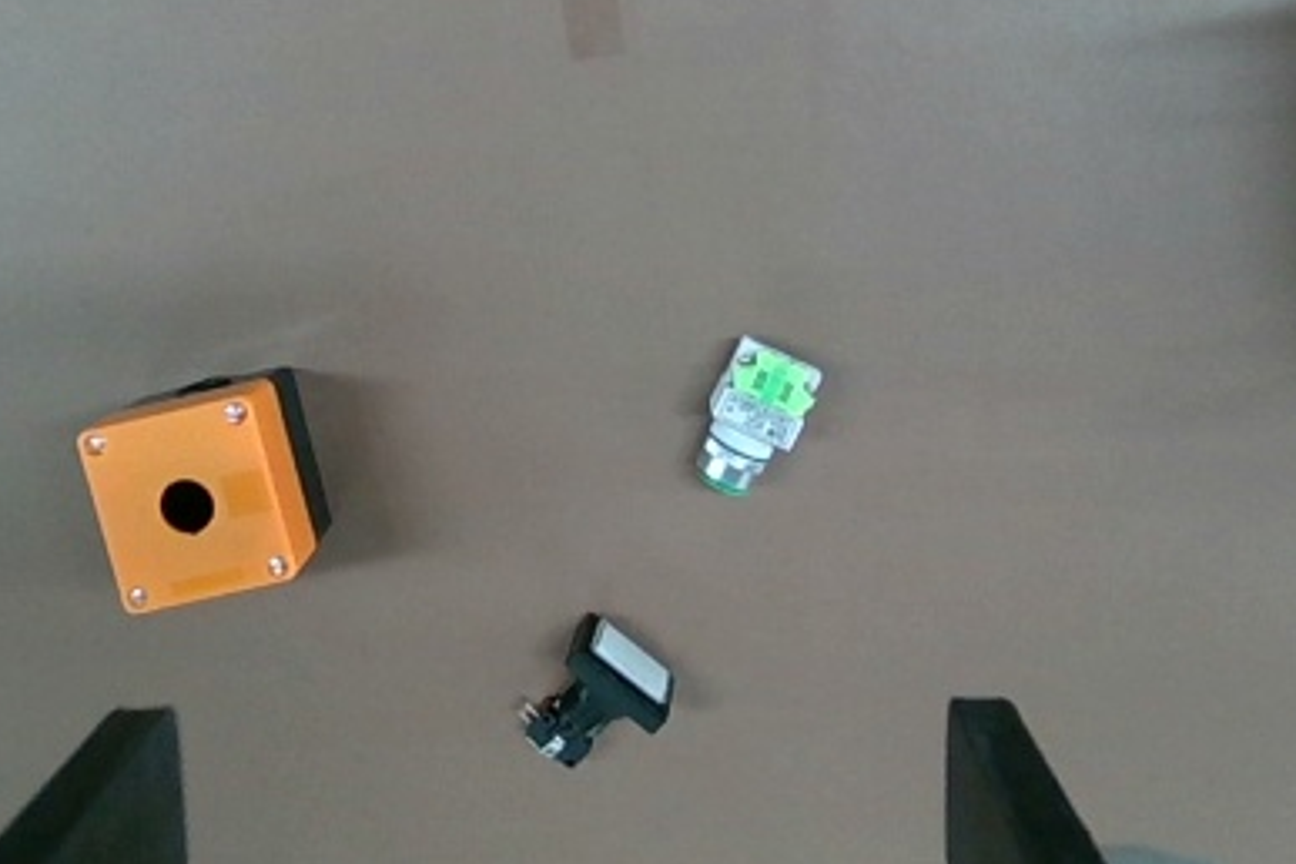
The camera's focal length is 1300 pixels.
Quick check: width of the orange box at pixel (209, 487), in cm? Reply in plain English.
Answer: The physical width of the orange box at pixel (209, 487) comes out to 8.5 cm.
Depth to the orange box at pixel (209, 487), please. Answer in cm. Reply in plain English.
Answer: From the viewpoint of this photo, the orange box at pixel (209, 487) is 50.9 cm away.
